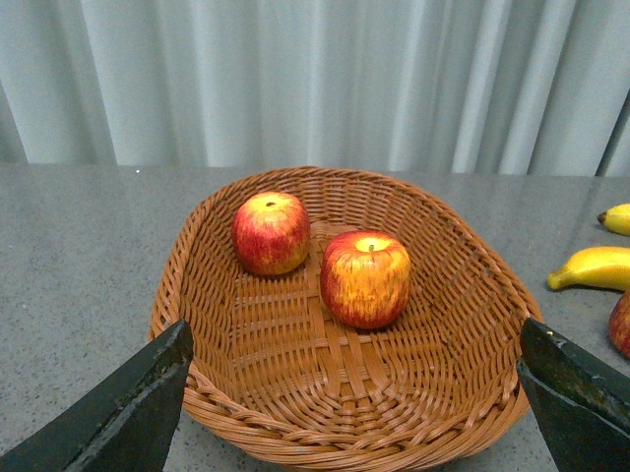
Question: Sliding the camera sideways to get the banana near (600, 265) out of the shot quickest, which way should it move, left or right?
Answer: left

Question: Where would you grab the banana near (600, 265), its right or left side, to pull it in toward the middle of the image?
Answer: left

